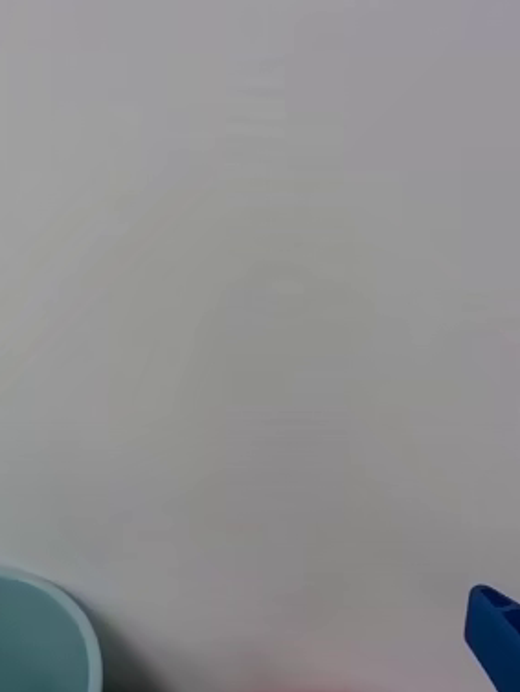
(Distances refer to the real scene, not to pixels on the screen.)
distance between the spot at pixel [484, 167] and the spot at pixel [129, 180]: 3.6 in
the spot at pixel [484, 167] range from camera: 6.4 in
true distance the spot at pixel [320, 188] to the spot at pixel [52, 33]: 3.4 in
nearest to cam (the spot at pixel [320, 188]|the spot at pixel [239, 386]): the spot at pixel [320, 188]
